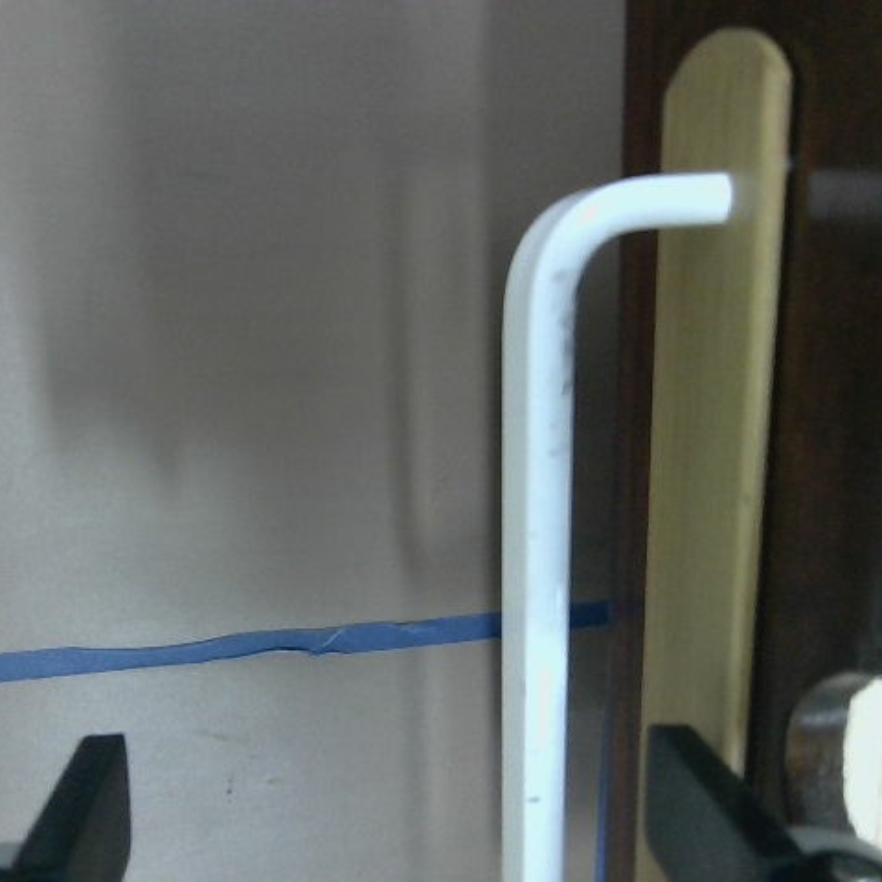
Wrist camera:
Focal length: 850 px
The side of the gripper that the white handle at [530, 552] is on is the right.
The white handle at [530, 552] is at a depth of 14cm.
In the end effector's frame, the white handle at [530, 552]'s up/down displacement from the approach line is 4cm up.
